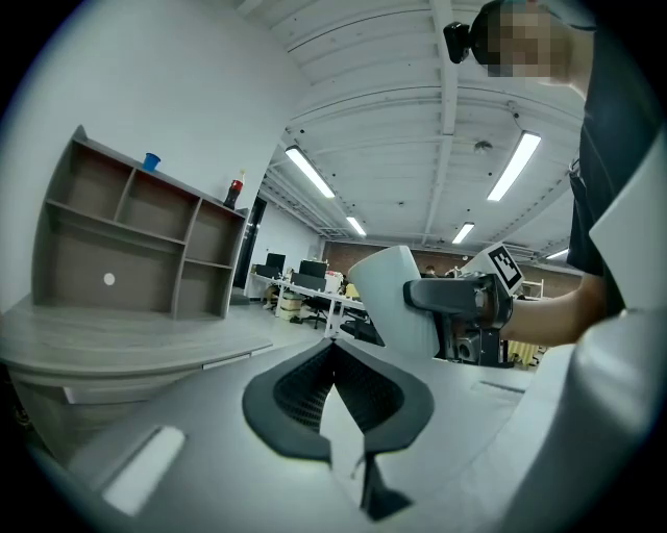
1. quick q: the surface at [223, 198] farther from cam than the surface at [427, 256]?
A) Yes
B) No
B
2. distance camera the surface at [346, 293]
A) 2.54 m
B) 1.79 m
A
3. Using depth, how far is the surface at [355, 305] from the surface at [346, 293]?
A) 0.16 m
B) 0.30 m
B
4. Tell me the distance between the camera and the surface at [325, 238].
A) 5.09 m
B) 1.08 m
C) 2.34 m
A
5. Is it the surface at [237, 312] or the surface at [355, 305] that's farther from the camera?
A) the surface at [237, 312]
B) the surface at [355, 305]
A
